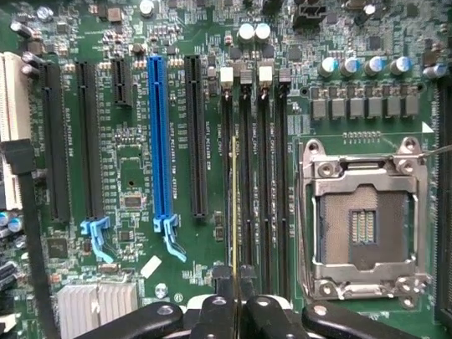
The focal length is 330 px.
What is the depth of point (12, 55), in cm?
17.6
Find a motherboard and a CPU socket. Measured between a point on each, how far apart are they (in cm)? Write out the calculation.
Motherboard: at (237, 121), depth: about 18.9 cm
CPU socket: at (365, 202), depth: about 18.9 cm
Offset across the image: about 8.7 cm
Depth offset = 18.9 - 18.9 = 0.0 cm
Straight-line distance = sqrt(offset across the image^2 + depth offset^2) = sqrt(8.7^2 + 0.0^2) = 8.7 cm
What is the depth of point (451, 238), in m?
0.19
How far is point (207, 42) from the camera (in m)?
0.19
